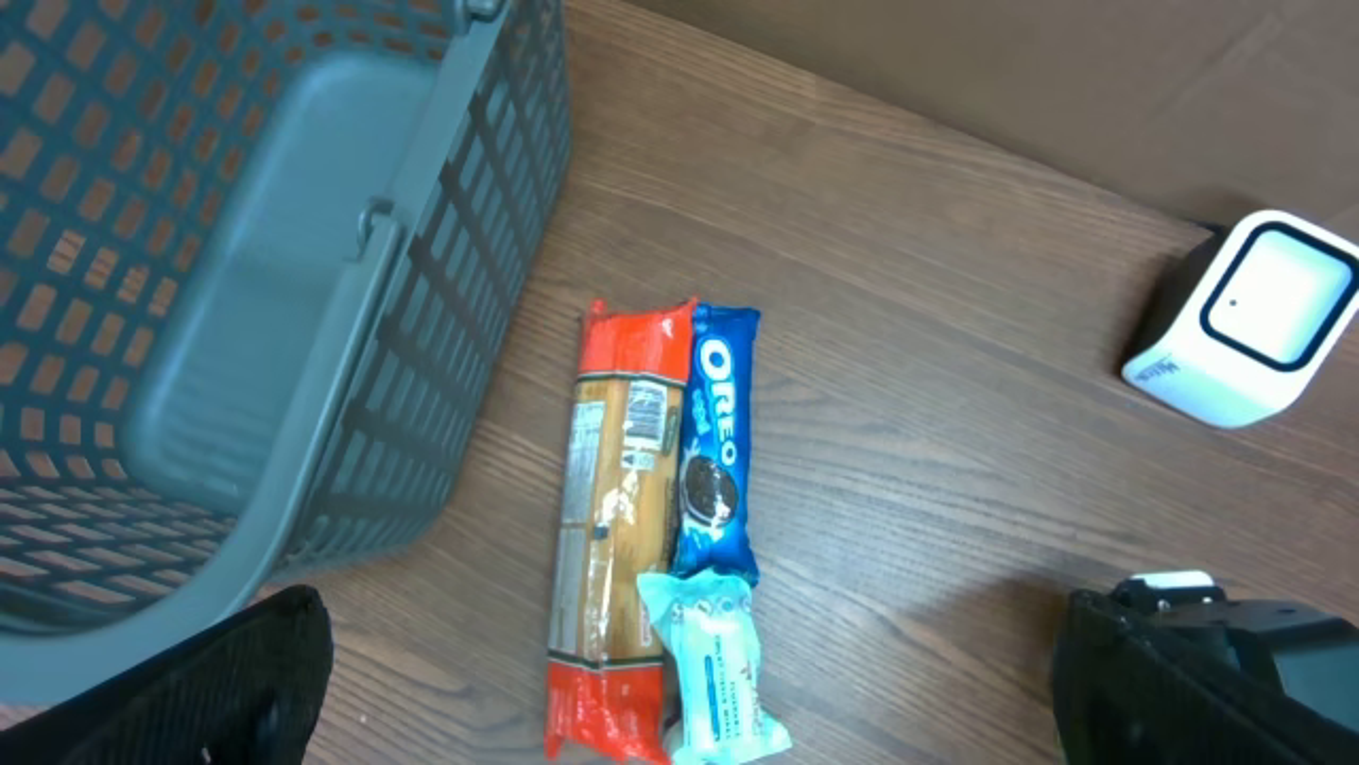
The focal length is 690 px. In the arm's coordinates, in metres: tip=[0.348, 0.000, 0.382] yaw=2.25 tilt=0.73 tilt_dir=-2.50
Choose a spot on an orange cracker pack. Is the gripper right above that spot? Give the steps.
Orange cracker pack: at (616, 540)
Where the gripper would land: (658, 585)
Gap right in the image ≈ -0.027 m
Gap up in the image ≈ 0.027 m
Image right, in the arm's axes = (cos(yaw), sin(yaw)) = (cos(2.25), sin(2.25)) = (-0.628, 0.778)
Image up, in the arm's axes = (-sin(yaw), cos(yaw)) = (-0.778, -0.628)
Move = gap right × image right + gap up × image up = -0.027 × (-0.628, 0.778) + 0.027 × (-0.778, -0.628) = (-0.004, -0.038) m
Target = tip + move = (0.348, 0.000) + (-0.004, -0.038) = (0.344, -0.038) m
Distance to move = √((-0.004)² + (-0.038)²) = 0.038 m
Lined up (within 0.02 m)? 0.038 ≥ 0.02, so no
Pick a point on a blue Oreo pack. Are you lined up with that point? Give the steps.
Blue Oreo pack: at (714, 432)
Where the gripper would land: (658, 585)
Gap right in the image ≈ 0.035 m
Gap up in the image ≈ 0.099 m
Image right, in the arm's axes = (cos(yaw), sin(yaw)) = (cos(2.25), sin(2.25)) = (-0.628, 0.778)
Image up, in the arm's axes = (-sin(yaw), cos(yaw)) = (-0.778, -0.628)
Move = gap right × image right + gap up × image up = 0.035 × (-0.628, 0.778) + 0.099 × (-0.778, -0.628) = (-0.099, -0.035) m
Target = tip + move = (0.348, 0.000) + (-0.099, -0.035) = (0.249, -0.035) m
Distance to move = √((-0.099)² + (-0.035)²) = 0.105 m
Lined up (within 0.02 m)? 0.105 ≥ 0.02, so no
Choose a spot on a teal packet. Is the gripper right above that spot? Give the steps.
Teal packet: at (725, 734)
Where the gripper would land: (658, 585)
Gap right in the image ≈ 0.040 m
Gap up in the image ≈ -0.085 m
Image right, in the arm's axes = (cos(yaw), sin(yaw)) = (cos(2.25), sin(2.25)) = (-0.628, 0.778)
Image up, in the arm's axes = (-sin(yaw), cos(yaw)) = (-0.778, -0.628)
Move = gap right × image right + gap up × image up = 0.040 × (-0.628, 0.778) + (-0.085) × (-0.778, -0.628) = (0.041, 0.085) m
Target = tip + move = (0.348, 0.000) + (0.041, 0.085) = (0.389, 0.085) m
Distance to move = √(0.041² + 0.085²) = 0.094 m
Lined up (within 0.02 m)? 0.094 ≥ 0.02, so no
